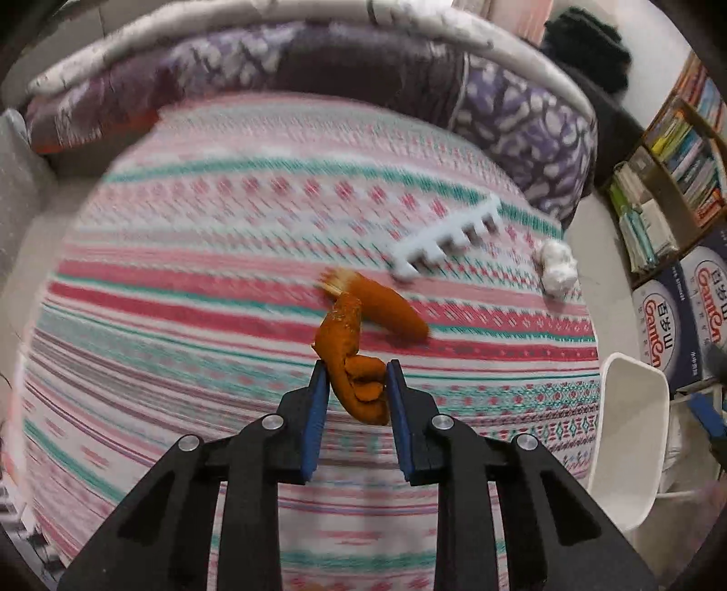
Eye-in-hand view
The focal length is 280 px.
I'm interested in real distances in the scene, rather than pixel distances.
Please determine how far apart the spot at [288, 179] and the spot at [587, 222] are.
99 cm.
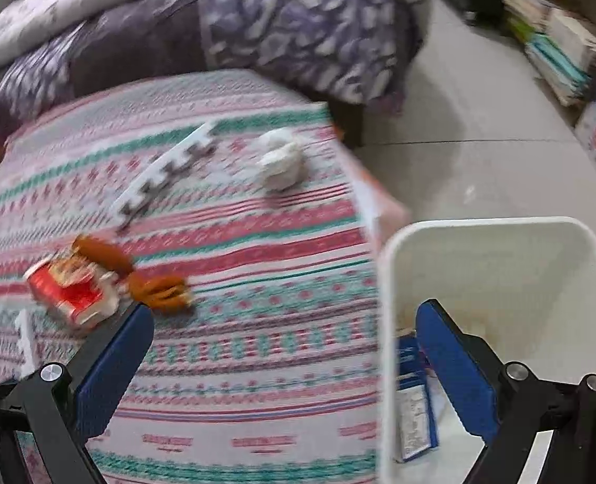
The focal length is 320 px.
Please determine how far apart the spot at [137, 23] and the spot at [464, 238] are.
51 cm.
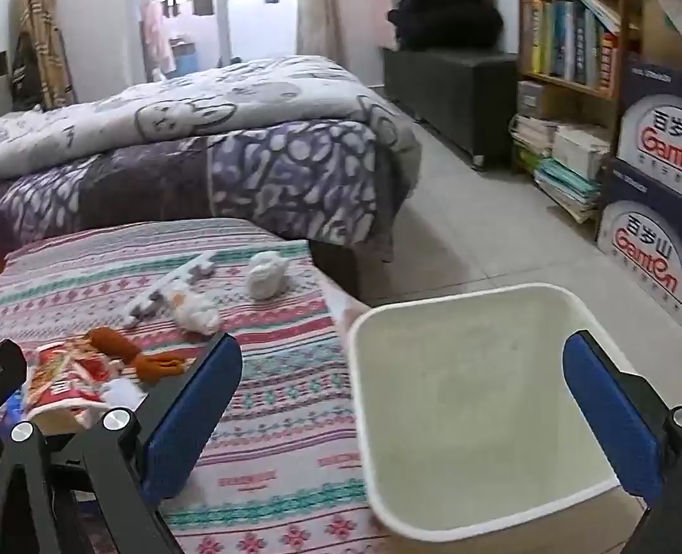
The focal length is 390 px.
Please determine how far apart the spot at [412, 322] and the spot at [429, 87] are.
147 cm.
